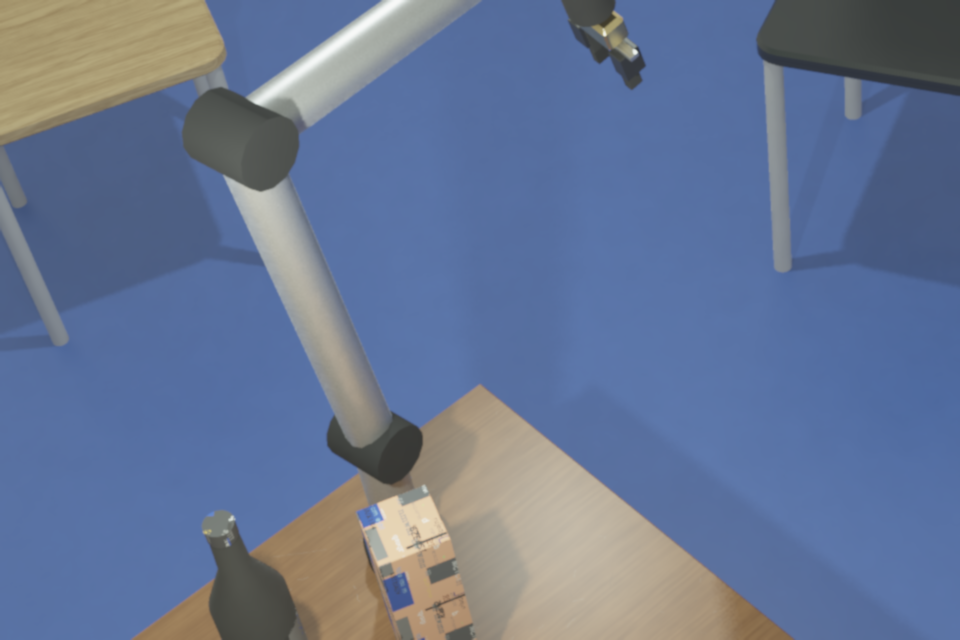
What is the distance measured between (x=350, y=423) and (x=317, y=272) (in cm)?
21.3

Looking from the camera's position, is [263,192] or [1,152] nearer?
[263,192]

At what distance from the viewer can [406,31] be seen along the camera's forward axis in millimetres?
1635

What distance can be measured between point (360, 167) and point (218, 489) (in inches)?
28.61

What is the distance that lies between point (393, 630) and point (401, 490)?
143 mm

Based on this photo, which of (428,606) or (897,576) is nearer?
(428,606)

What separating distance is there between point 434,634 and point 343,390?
257 mm

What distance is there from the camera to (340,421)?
6.047 ft

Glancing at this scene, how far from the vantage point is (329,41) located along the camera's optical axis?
161.2 cm

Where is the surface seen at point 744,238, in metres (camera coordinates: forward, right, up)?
(3.135, 0.433, 0.133)

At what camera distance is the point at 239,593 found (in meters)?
1.751

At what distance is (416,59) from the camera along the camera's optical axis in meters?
3.579

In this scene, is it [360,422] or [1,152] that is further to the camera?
[1,152]

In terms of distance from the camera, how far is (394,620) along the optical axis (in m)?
1.829

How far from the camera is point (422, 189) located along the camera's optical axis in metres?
3.331

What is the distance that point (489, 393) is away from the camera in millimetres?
2171

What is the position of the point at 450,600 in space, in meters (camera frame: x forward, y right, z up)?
(1.819, -0.028, -0.266)

